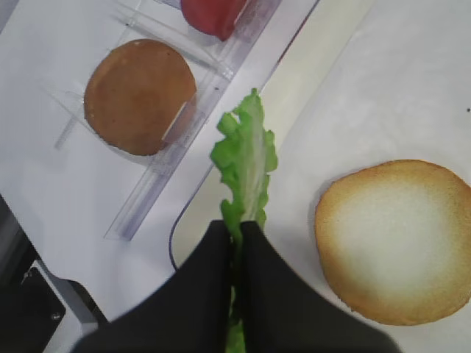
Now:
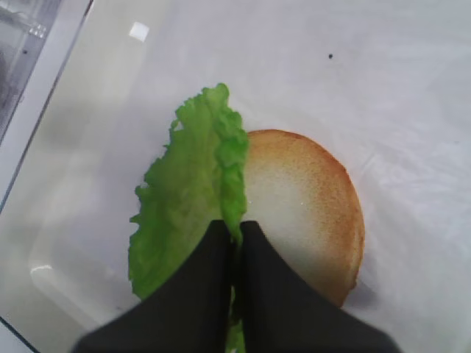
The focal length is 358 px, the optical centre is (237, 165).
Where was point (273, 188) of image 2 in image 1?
[414, 204]
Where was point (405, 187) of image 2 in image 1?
out of view
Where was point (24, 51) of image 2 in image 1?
[216, 88]
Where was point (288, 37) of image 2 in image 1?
[433, 93]
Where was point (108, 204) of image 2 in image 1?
[267, 204]
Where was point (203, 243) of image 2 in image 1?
on the gripper
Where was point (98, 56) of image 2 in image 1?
[276, 96]
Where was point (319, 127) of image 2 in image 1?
[454, 163]
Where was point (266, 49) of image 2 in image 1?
[413, 100]
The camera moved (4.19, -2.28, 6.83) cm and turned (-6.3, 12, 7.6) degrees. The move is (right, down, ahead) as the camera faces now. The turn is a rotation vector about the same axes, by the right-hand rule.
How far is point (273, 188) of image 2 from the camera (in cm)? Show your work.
Match in image 1: (414, 204)
Lens distortion: small
Without the rotation = (414, 204) rotated by (6.3, -12, -7.6) degrees = (329, 146)
Disparity in x = 329 - 273 = 56 px
Pixels from centre = 329 - 237 = 92 px
Depth = (focal length * move right - pixels from centre * move ahead) / disparity = (358 * 4.19 - 92 * 6.83) / 56 = (1500.02 - 628.36) / 56 = 871.66 / 56 = 15.6 cm
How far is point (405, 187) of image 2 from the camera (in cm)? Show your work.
Match in image 1: out of view, so can't triangulate
Depth by eye ~ 15.9 cm
